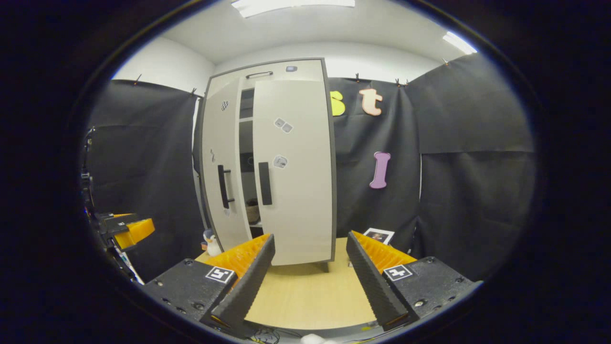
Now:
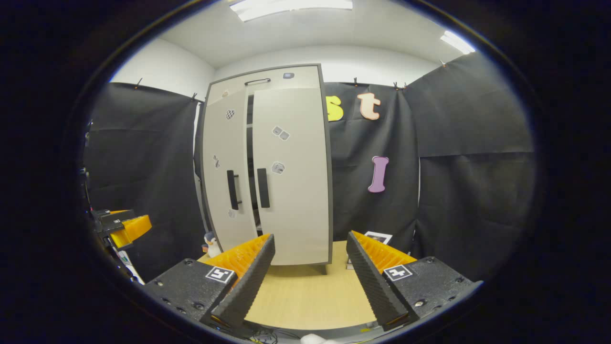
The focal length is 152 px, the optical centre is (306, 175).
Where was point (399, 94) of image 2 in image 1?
[401, 91]
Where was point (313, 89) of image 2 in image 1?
[317, 82]
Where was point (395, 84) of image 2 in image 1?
[397, 80]
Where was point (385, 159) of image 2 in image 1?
[387, 155]
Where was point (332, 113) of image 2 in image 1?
[334, 108]
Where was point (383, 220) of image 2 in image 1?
[384, 217]
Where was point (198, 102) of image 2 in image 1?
[198, 97]
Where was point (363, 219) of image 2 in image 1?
[364, 216]
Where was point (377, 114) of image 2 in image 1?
[379, 110]
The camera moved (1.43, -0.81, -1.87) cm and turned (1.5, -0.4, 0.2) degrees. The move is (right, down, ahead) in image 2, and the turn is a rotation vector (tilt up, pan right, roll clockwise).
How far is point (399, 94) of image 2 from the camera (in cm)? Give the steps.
Same point in image 1: (401, 91)
Lens distortion: too large to triangulate
Depth by eye: about 98.7 cm
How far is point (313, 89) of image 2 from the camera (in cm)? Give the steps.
Same point in image 1: (317, 82)
Lens distortion: too large to triangulate
Depth by eye: about 49.2 cm
